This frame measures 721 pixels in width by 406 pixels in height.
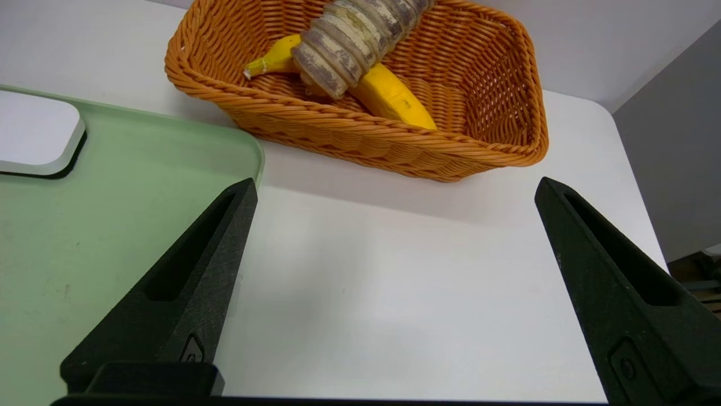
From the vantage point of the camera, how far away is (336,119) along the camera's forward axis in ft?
0.832

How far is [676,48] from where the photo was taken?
41.8 cm

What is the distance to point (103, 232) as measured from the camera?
0.879 feet

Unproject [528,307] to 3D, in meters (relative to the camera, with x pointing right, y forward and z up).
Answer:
(0.140, 0.308, -0.086)

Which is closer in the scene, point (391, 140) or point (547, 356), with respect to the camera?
point (391, 140)

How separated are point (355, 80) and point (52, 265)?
0.871 feet

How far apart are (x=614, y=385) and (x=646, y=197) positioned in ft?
2.730

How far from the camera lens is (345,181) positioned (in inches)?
13.18

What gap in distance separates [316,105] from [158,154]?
0.502 ft

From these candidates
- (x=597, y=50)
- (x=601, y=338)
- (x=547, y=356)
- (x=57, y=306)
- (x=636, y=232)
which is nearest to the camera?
(x=601, y=338)

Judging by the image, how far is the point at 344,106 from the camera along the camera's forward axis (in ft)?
1.193

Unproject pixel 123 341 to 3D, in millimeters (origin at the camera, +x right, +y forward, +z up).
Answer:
(-41, 62, -23)

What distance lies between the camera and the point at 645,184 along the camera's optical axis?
71.5cm

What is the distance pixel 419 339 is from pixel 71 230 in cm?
26.9

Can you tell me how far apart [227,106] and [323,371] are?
195mm

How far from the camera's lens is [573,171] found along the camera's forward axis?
40.1 cm

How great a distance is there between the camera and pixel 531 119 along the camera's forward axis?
0.297m

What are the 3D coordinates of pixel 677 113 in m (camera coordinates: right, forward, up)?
(0.522, 0.602, 0.154)

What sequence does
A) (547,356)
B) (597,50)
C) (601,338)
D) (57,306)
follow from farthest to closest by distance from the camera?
(597,50) → (547,356) → (57,306) → (601,338)

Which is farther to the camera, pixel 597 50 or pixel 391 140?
pixel 597 50

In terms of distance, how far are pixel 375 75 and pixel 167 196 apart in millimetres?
208

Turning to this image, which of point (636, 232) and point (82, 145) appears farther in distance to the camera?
point (636, 232)

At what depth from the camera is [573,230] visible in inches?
3.69
